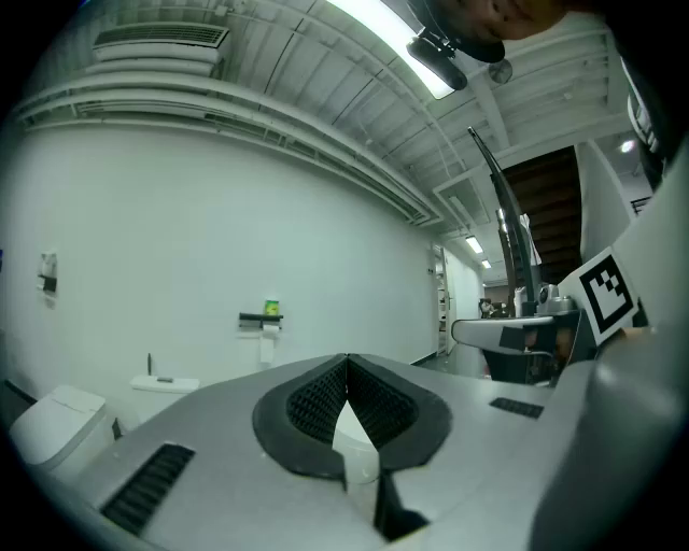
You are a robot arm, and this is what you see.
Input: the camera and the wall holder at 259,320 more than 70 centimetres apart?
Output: yes
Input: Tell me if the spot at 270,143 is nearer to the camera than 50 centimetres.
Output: no
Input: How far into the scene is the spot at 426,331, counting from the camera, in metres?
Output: ~2.355 metres
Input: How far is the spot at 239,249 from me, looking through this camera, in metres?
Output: ~1.039 metres
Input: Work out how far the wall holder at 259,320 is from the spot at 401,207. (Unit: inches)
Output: ~84.8 inches
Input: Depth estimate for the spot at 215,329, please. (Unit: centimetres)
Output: ~87.1 centimetres
